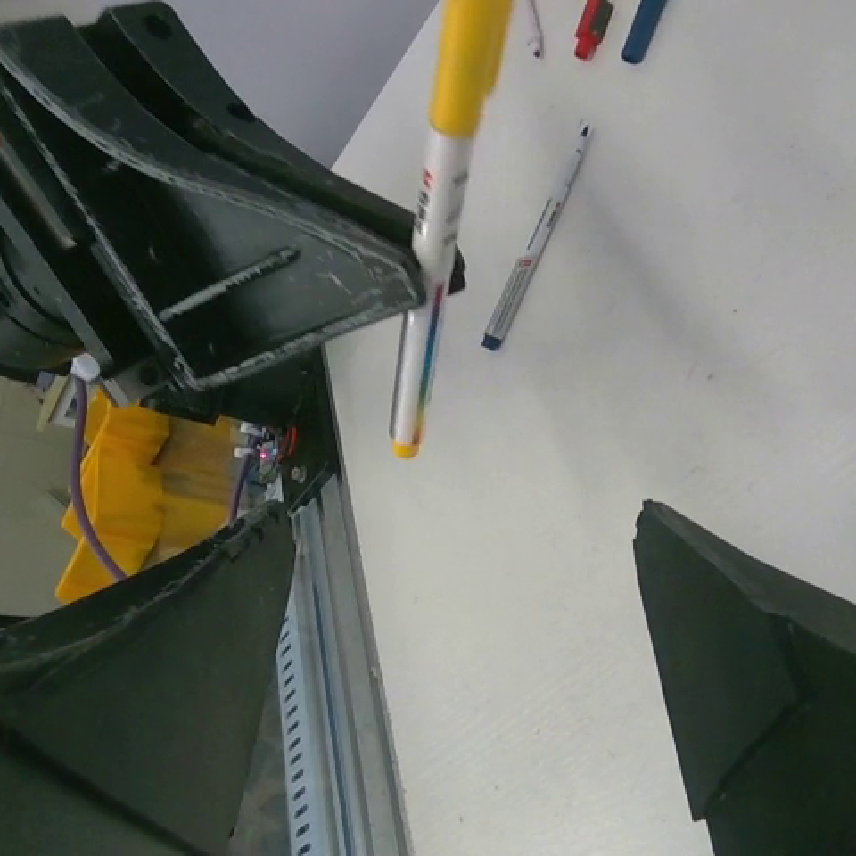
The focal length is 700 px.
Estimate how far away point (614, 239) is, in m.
0.35
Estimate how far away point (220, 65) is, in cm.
66.7
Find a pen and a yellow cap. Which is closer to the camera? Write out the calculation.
Pen: at (526, 266), depth ≈ 39.2 cm
Yellow cap: at (475, 25), depth ≈ 12.3 cm
Compare the depths: 12.3 < 39.2
Closer: yellow cap
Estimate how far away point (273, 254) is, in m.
0.18
